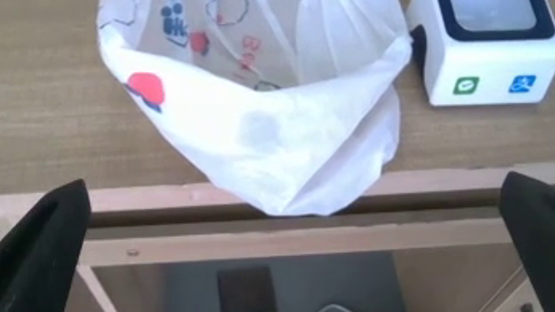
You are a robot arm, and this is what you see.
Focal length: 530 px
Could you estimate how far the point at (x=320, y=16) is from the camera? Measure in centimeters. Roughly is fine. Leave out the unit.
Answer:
51
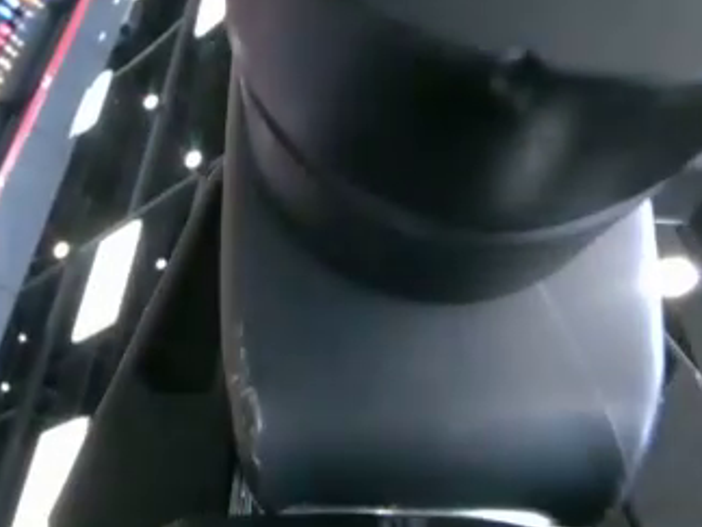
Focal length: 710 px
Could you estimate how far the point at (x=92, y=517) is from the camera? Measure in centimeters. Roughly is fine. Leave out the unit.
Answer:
7
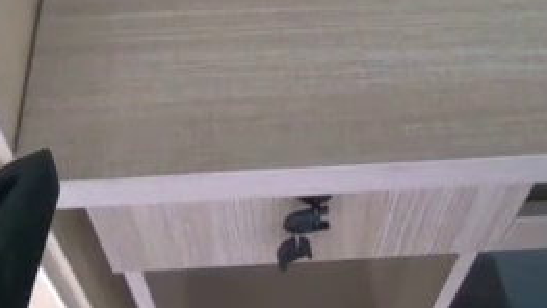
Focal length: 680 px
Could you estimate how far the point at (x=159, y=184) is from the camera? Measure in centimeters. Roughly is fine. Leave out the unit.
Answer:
39
